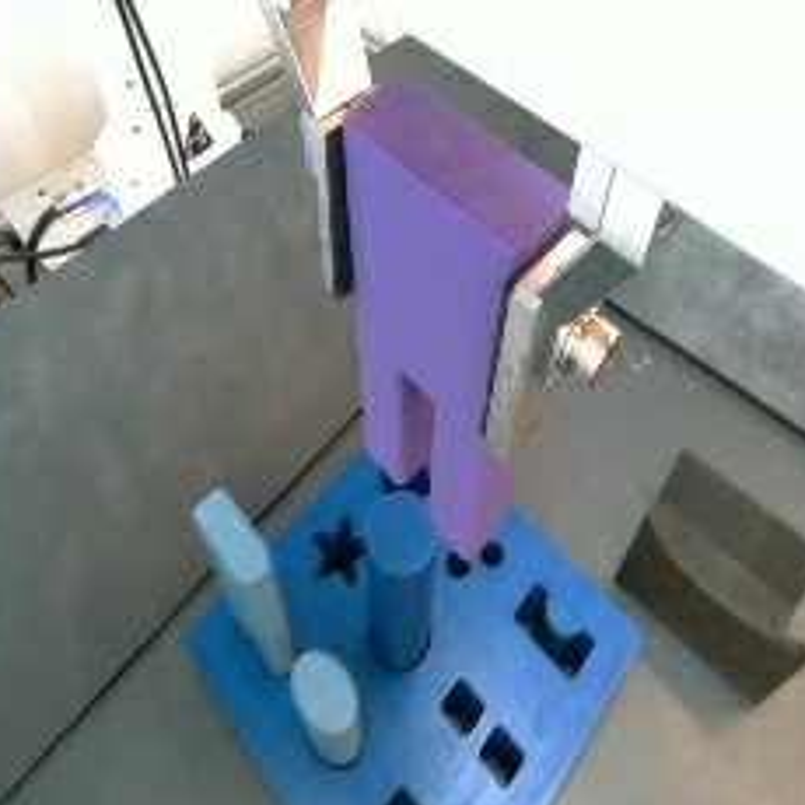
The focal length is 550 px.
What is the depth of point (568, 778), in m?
0.383
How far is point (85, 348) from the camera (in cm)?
39.4
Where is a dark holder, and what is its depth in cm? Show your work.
Position in the image: (726, 575)
Edges: (676, 634), (779, 520)
Size in pixels = √((779 − 676)² + (634 − 520)²) = 154 px
Physical size ≈ 11.3 cm
Distance from the camera = focal length × physical size / size in pixels = 550 × 11.3 / 154 = 40.4 cm
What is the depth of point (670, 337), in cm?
57.3
